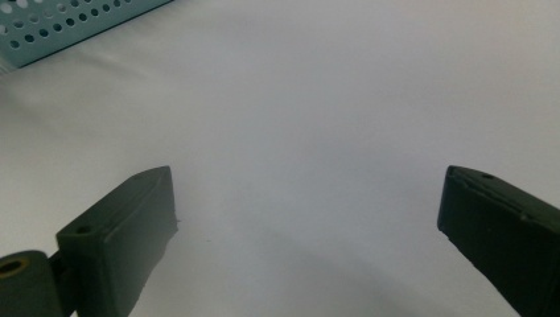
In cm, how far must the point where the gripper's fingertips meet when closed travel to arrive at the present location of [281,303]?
6.0

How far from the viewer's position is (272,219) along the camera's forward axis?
0.510 feet

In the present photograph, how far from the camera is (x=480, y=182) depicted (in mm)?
78

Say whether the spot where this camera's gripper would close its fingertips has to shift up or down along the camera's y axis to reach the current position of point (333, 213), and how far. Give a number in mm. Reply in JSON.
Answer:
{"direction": "down", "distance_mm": 23}

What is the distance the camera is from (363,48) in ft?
0.868

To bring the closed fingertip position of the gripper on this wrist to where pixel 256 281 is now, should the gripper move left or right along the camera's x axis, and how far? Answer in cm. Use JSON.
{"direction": "left", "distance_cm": 1.9}

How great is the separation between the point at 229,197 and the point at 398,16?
0.876ft

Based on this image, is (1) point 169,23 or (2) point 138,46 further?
(1) point 169,23

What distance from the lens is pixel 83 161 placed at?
202 mm

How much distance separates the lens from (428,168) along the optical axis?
167 millimetres

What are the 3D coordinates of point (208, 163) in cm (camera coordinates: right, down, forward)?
(-4.7, 0.3, 18.9)

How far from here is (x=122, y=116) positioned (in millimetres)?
233

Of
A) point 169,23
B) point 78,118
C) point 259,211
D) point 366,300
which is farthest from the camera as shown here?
point 169,23

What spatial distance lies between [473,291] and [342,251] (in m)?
0.056

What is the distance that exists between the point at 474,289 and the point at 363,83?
6.23 inches

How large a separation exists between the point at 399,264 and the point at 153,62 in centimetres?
28.1

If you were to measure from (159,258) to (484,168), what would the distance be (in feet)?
0.570

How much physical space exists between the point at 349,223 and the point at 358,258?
0.060 feet

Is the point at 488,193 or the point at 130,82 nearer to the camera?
the point at 488,193

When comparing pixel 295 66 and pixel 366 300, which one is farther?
pixel 295 66

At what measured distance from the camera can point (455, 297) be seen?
12.1cm

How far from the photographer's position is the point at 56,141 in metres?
0.221

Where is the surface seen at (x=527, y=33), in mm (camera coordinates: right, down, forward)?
(220, -111, 253)

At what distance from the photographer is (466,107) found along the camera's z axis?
0.198 metres

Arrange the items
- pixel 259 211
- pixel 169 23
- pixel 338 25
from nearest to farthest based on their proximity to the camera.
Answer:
pixel 259 211 < pixel 338 25 < pixel 169 23

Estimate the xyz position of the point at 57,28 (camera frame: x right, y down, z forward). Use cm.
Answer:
(-25.1, -14.7, 32.2)

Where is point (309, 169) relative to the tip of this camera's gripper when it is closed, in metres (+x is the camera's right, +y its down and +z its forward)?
(0.010, 0.001, 0.064)
